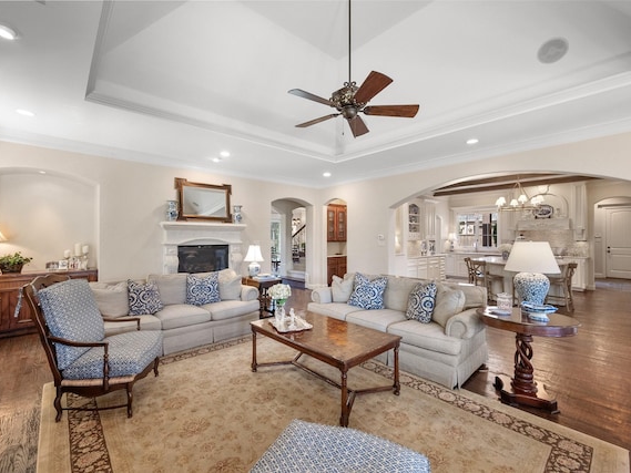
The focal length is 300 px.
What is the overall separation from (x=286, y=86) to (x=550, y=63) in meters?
2.89

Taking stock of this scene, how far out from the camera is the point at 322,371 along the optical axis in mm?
3095

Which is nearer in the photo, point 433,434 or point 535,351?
point 433,434

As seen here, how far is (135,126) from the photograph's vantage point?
3892 millimetres

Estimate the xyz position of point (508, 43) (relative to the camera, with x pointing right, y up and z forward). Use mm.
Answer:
(1947, 1949, 3024)

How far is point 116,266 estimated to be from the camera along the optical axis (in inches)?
190

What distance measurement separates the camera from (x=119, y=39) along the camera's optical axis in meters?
2.76

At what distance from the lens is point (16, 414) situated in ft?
7.68

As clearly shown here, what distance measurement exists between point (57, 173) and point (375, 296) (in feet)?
16.5

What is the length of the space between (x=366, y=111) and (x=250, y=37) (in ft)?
5.04

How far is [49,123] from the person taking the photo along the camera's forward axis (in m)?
3.74

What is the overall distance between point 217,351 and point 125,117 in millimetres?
3077

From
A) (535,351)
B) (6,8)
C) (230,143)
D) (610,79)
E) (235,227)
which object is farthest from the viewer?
(235,227)

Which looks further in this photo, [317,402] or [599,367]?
[599,367]

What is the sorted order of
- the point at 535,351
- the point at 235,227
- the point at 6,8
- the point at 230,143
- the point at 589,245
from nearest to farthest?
the point at 6,8 → the point at 535,351 → the point at 230,143 → the point at 235,227 → the point at 589,245

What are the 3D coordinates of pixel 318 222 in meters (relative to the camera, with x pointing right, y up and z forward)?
(0.08, 0.38, 7.85)

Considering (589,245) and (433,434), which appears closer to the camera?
(433,434)

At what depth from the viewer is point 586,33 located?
278 cm

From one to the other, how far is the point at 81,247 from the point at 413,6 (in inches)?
227

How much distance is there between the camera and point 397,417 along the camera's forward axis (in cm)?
235

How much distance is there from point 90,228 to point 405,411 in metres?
5.68

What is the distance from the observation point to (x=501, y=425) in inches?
87.6

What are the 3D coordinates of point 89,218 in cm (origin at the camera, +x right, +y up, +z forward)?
(-399, 31, 518)
